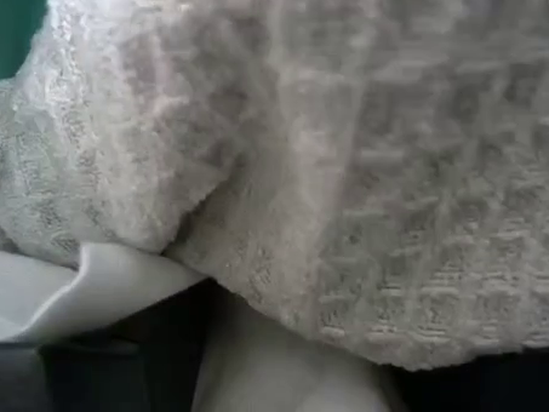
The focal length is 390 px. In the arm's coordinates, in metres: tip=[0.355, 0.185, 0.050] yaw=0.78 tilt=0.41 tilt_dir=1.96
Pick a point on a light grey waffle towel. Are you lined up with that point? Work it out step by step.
Light grey waffle towel: pixel (356, 132)
Going straight down, the gripper lands at: (287, 266)
Offset right in the image ≈ -0.006 m, after correcting for the viewing angle (in raw pixels, the point is right of the landing spot)
Offset up in the image ≈ 0.025 m
Image right, in the arm's axes = (cos(yaw), sin(yaw)) = (cos(0.78), sin(0.78)) = (0.711, 0.703)
Image up, in the arm's axes = (-sin(yaw), cos(yaw)) = (-0.703, 0.711)
Move = offset right × image right + offset up × image up = -0.006 × (0.711, 0.703) + 0.025 × (-0.703, 0.711) = (-0.022, 0.014) m
Goal = tip + move = (0.355, 0.185) + (-0.022, 0.014) = (0.333, 0.199) m
Distance to move = √((-0.022)² + 0.014²) = 0.026 m
Lined up (within 0.02 m)? 0.026 ≥ 0.02, so no
